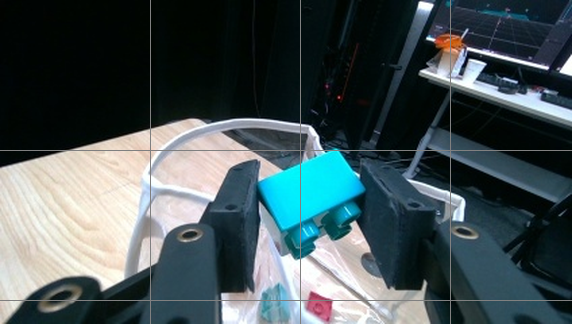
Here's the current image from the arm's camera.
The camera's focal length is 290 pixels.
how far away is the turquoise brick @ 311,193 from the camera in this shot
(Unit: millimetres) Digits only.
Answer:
95
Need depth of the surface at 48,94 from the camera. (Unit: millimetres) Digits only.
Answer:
1103
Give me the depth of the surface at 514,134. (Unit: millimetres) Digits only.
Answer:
1575
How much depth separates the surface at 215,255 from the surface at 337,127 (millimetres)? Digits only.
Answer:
2053
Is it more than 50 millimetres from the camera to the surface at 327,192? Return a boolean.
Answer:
true
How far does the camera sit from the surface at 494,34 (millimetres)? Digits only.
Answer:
1446
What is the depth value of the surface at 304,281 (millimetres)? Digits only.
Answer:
403
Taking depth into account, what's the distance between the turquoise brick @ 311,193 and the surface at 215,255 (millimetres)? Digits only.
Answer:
42
